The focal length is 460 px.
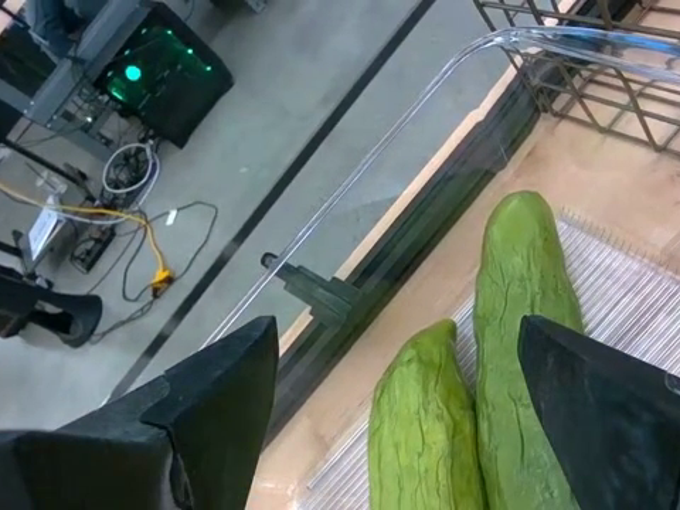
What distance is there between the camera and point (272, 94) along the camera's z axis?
2.15 metres

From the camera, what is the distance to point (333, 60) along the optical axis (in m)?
1.99

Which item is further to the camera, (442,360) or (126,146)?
(126,146)

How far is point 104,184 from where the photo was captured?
2.54m

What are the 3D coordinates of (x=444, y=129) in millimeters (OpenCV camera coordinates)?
(63, -76, 276)

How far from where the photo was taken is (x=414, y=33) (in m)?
1.77

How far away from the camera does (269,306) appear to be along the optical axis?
27.2 centimetres

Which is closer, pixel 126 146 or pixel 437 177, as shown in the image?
pixel 437 177

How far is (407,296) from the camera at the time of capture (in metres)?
0.26

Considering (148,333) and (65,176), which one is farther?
(65,176)

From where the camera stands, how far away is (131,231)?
92.39 inches

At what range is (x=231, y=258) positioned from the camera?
5.912ft

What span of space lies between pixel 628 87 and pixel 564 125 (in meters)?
0.04

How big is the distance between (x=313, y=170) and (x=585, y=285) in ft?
5.22

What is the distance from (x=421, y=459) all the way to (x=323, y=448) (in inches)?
3.40

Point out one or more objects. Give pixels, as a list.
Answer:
- clear tray (578, 64)

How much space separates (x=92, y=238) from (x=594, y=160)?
2656 millimetres

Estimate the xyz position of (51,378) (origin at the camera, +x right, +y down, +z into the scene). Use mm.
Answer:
(-1364, 588, 2197)
